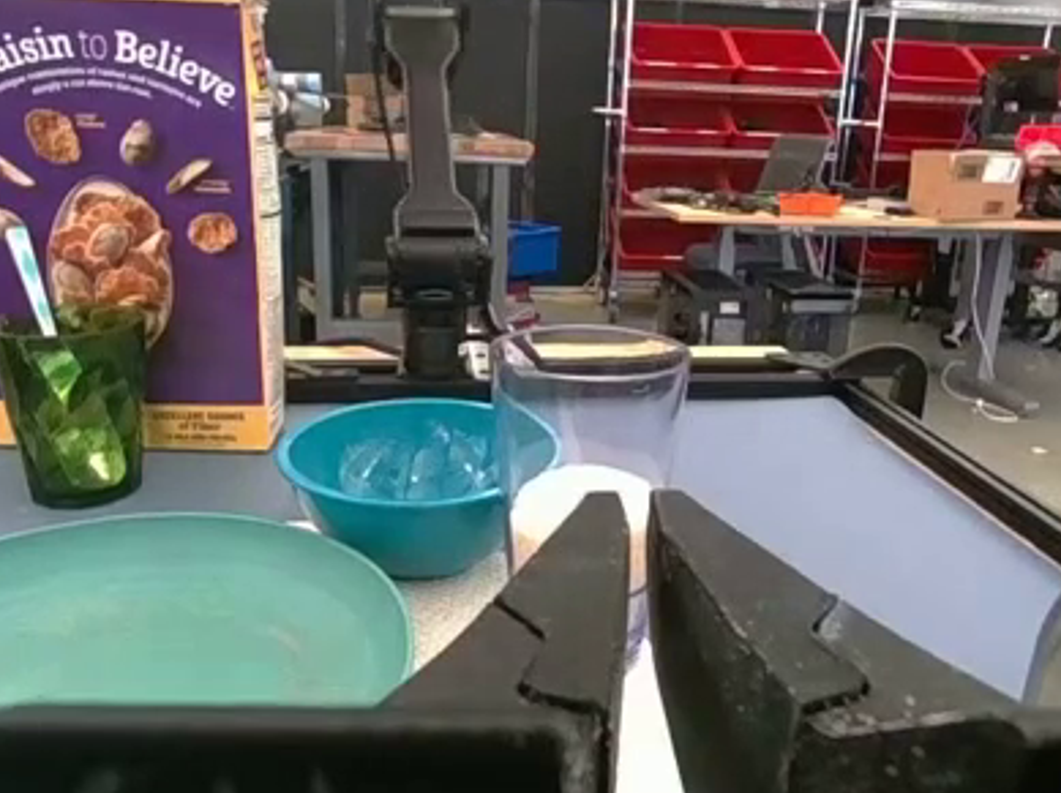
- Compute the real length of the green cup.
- The maximum extent of the green cup is roughly 11.6 cm.
